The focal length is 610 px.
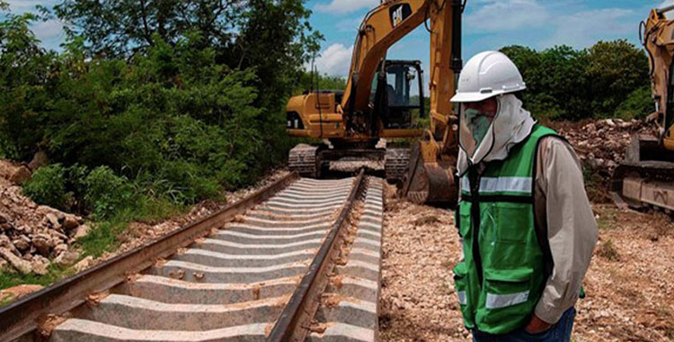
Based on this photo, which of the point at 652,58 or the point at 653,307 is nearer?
the point at 653,307

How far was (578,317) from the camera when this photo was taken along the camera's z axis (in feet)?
15.5

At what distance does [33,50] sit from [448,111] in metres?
6.54

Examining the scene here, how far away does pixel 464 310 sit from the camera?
2500mm

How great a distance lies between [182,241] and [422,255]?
2.57m

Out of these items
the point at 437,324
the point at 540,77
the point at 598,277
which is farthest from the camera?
the point at 540,77

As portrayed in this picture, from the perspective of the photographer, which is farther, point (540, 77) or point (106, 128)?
point (540, 77)

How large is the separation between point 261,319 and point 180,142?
806 centimetres

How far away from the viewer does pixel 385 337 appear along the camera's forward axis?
14.0 feet

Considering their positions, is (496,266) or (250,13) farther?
(250,13)

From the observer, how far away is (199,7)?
1844 centimetres

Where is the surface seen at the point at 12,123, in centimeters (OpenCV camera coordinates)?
(-486, -71, 907)

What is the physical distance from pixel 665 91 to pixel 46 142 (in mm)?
9614

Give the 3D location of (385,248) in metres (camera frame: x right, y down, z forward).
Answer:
(0.55, 0.90, 7.00)

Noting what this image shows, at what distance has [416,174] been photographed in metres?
10.3

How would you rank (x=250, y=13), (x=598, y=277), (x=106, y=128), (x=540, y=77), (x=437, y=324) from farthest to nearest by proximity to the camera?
1. (x=540, y=77)
2. (x=250, y=13)
3. (x=106, y=128)
4. (x=598, y=277)
5. (x=437, y=324)

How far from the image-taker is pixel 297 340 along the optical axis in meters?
3.65

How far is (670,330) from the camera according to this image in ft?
14.8

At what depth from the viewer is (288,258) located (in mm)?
5930

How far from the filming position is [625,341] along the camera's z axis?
427cm

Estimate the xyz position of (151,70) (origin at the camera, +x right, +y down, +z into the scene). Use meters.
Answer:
(-4.18, -2.26, 13.67)

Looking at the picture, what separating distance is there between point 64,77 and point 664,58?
9.45 meters

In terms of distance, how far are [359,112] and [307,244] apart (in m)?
8.11
